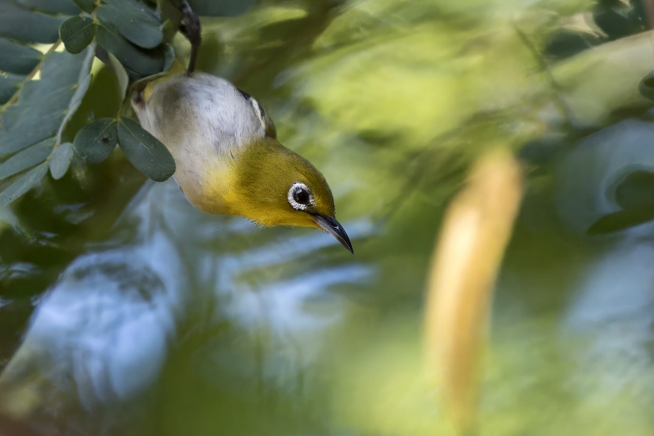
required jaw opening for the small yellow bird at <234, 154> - 0.039 m
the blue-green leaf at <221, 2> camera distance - 0.270 m
